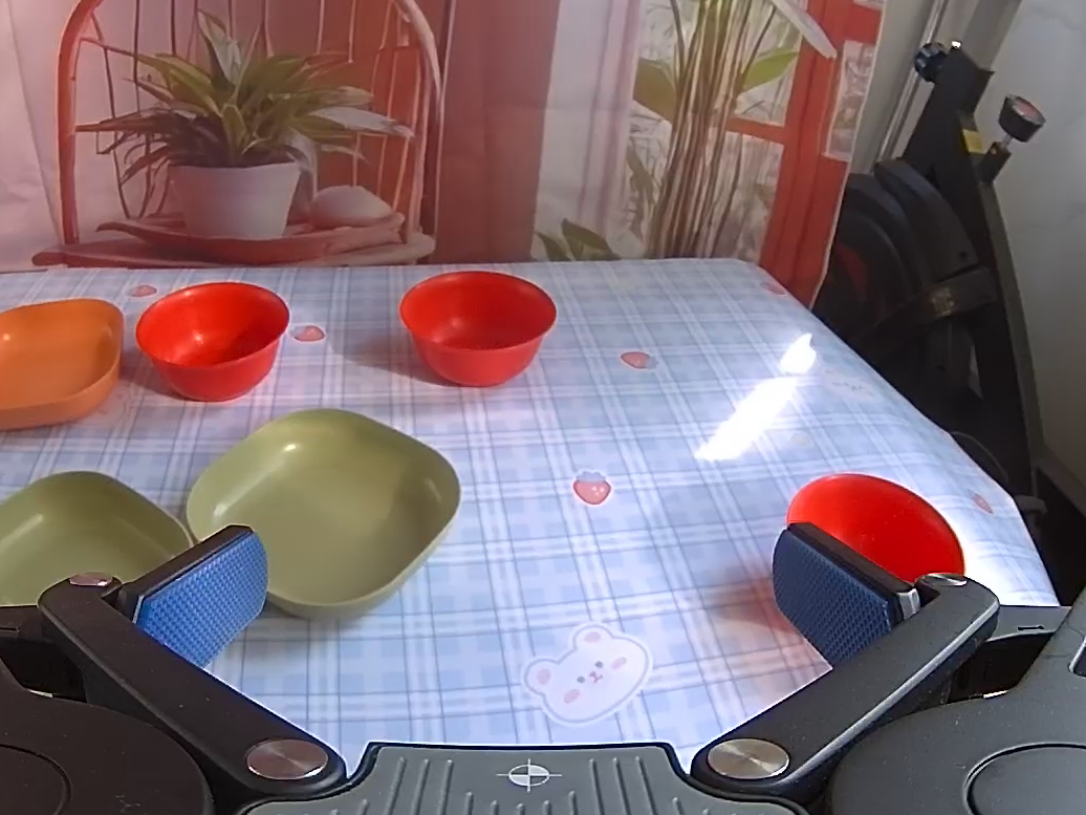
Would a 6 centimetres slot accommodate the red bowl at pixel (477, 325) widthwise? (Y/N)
N.
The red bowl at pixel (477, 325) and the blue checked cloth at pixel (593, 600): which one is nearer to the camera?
The closer one is the blue checked cloth.
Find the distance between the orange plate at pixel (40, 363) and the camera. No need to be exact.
That's 56 centimetres.
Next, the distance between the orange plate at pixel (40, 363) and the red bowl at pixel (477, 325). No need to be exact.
Roughly 37 centimetres.
